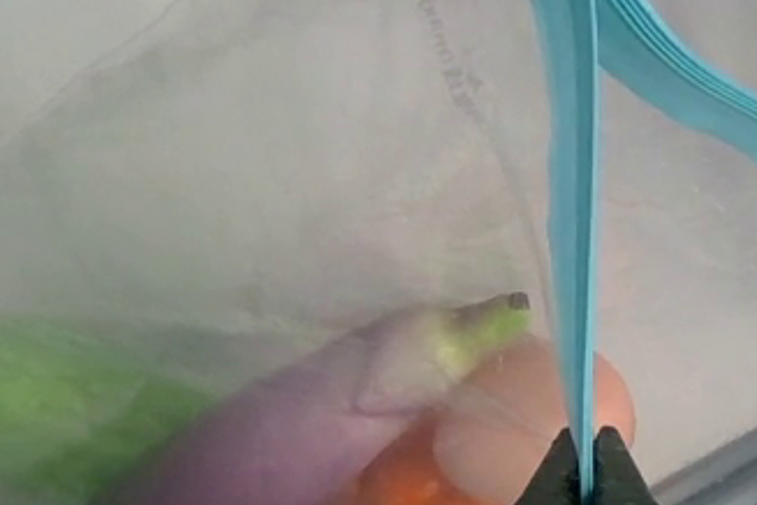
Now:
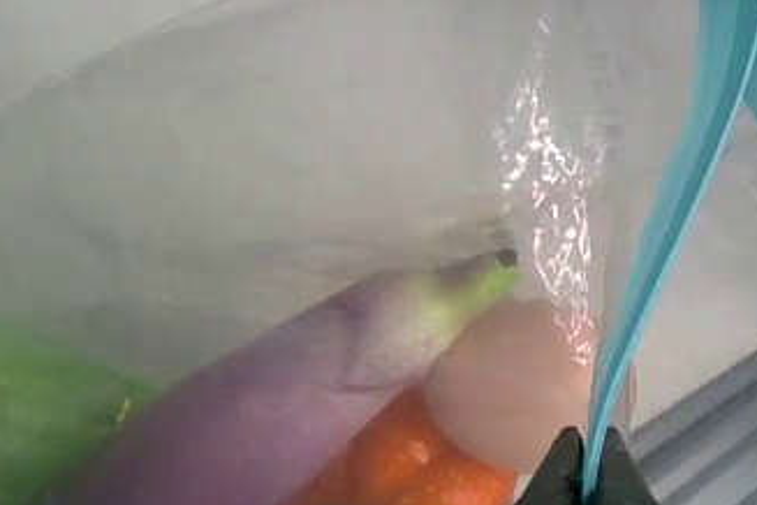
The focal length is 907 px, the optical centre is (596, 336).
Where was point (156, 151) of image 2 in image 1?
[242, 195]
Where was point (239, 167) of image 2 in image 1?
[313, 212]
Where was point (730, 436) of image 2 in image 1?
out of view
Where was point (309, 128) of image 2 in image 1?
[377, 179]
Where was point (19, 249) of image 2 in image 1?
[120, 275]
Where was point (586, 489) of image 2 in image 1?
on the gripper
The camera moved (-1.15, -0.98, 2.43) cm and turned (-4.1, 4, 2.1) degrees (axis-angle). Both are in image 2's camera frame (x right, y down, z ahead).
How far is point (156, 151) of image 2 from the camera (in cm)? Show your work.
Same point in image 1: (242, 195)
Lens distortion: small
Corrected for the turn = (242, 195) rotated by (4.1, -4, -2.1) degrees = (155, 137)
Disparity in y = 137 - 151 = -14 px
Pixels from centre = 137 - 336 = -199 px
Depth = (focal length × move down - pixels from centre × move ahead) / disparity = (907 × (-0.98) - (-199) × 2.43) / (-14) = (-888.86 - (-483.57)) / (-14) = -405.29 / (-14) = 28.9 cm
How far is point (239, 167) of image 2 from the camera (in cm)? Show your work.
Same point in image 1: (313, 212)
Lens distortion: small
Corrected for the turn = (313, 212) rotated by (4.1, -4, -2.1) degrees = (232, 153)
Disparity in y = 153 - 167 = -14 px
Pixels from centre = 153 - 336 = -183 px
Depth = (focal length × move down - pixels from centre × move ahead) / disparity = (907 × (-0.98) - (-183) × 2.43) / (-14) = (-888.86 - (-444.69)) / (-14) = -444.17 / (-14) = 31.7 cm
